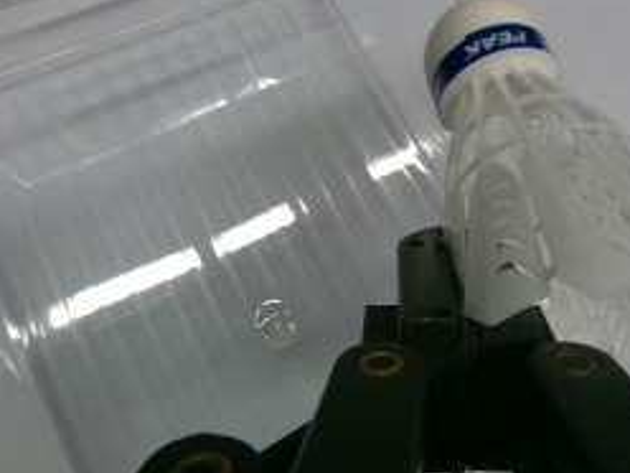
The spot at pixel <6, 461> is farther from the camera than the spot at pixel <491, 286> by 3.8 in.
Of the spot at pixel <458, 311> and the spot at pixel <214, 301>, the one in front from the camera's view is the spot at pixel <458, 311>.
Measured point to point, the spot at pixel <313, 158> and the spot at pixel <374, 260> are 1.7 in apart.
Measured from the camera, the spot at pixel <313, 158> is 8.1 in away.
From the viewpoint of this photo, the spot at pixel <311, 217> is 7.9 in away.
